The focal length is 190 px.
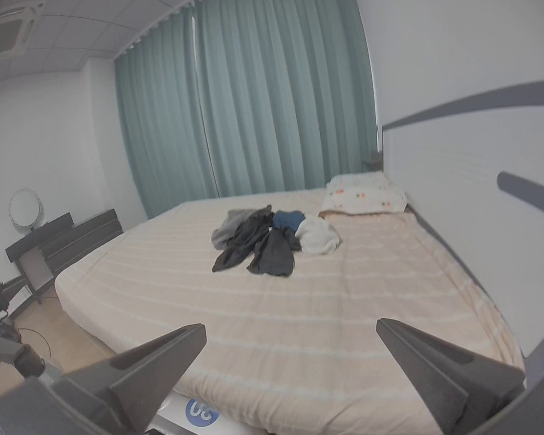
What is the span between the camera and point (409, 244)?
523mm

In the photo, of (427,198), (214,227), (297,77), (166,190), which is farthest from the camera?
(166,190)

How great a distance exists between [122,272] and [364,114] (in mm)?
2054

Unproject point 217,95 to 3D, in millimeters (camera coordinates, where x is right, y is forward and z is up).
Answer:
(-587, 1740, 1282)

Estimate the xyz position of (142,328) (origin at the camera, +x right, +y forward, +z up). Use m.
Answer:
(-0.358, 0.395, -0.289)

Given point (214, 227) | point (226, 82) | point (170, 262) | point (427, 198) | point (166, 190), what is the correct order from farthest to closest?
point (166, 190) > point (226, 82) > point (214, 227) > point (170, 262) > point (427, 198)

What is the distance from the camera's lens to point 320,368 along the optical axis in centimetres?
25.1

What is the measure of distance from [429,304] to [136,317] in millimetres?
768

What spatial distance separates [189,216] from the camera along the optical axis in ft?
4.525

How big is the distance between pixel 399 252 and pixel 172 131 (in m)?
2.519

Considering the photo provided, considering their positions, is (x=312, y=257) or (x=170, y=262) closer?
(x=312, y=257)

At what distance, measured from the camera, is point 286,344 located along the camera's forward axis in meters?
0.311

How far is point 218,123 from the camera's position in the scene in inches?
72.71

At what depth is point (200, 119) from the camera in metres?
1.888

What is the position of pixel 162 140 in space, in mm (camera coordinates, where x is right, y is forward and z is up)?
(-1415, 2135, 993)

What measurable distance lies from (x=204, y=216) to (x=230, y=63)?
1580mm

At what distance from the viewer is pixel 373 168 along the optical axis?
1.378m

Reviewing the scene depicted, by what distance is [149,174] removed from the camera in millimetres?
2417

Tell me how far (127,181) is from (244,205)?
2.403 m

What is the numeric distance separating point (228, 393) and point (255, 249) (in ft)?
1.457

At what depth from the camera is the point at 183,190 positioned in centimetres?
230.4

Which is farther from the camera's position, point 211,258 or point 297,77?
point 297,77

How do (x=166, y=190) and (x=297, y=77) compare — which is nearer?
(x=297, y=77)
